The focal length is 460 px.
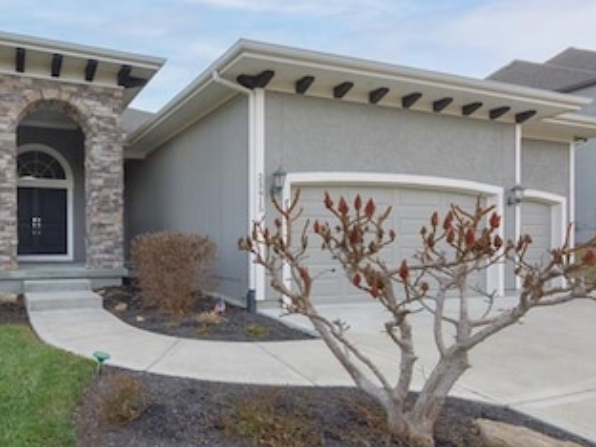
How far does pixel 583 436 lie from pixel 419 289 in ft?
5.68

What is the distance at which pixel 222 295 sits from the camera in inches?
347

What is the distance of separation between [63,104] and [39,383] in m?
6.97

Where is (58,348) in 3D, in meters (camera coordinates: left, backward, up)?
(2.76, -4.74, -1.44)

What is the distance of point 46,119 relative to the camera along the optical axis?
34.9 feet

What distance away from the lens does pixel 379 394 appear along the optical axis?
3.12 metres

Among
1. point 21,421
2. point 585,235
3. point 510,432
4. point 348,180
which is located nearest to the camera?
point 21,421

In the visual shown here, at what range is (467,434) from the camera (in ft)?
11.2

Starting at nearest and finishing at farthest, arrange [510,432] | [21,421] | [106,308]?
1. [21,421]
2. [510,432]
3. [106,308]

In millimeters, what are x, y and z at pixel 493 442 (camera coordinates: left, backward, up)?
(-1166, -3293, -1403)

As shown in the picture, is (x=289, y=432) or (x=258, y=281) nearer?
(x=289, y=432)

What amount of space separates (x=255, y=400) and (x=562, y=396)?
9.46 ft

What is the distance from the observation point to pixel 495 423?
11.8ft

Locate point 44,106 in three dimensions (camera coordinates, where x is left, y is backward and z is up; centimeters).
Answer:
(528, -875, 248)

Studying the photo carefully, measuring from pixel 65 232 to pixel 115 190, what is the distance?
322 centimetres

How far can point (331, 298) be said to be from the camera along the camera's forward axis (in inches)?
347

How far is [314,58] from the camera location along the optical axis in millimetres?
7605

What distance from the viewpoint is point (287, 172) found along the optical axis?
318 inches

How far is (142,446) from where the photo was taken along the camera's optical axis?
271cm

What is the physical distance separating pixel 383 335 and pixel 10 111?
774 centimetres

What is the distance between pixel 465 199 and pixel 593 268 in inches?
321

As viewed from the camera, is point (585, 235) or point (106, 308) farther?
point (585, 235)

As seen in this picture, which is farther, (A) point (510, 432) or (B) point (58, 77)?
(B) point (58, 77)
